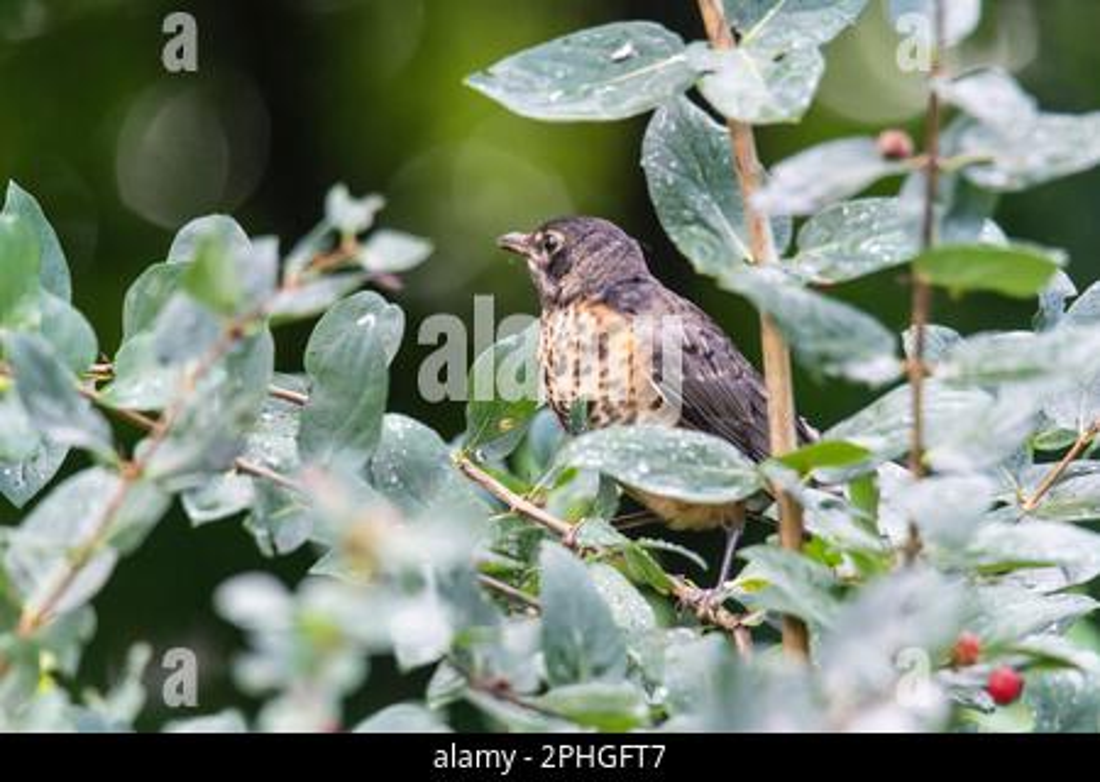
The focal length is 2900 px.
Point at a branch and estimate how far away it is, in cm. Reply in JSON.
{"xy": [573, 546], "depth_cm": 77.0}
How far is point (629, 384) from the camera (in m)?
1.105
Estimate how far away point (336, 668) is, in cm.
56.8
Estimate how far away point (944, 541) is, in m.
0.632
